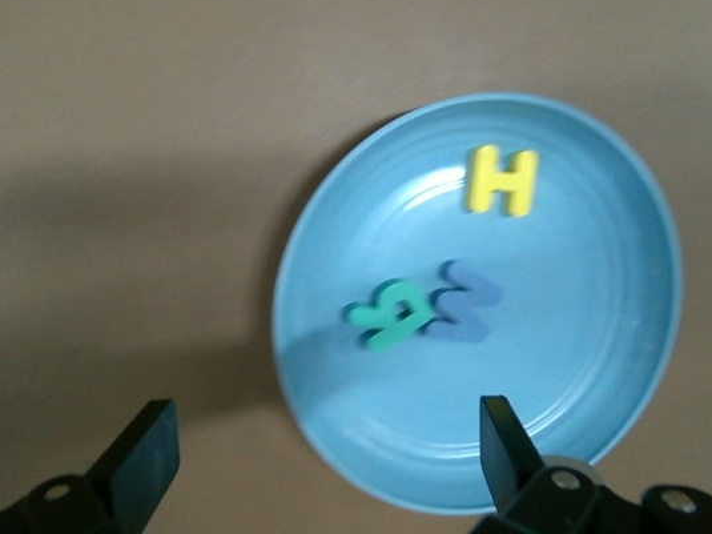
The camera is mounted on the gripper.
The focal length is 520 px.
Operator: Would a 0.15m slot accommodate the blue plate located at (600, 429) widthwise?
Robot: no
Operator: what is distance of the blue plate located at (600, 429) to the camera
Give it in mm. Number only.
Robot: 259
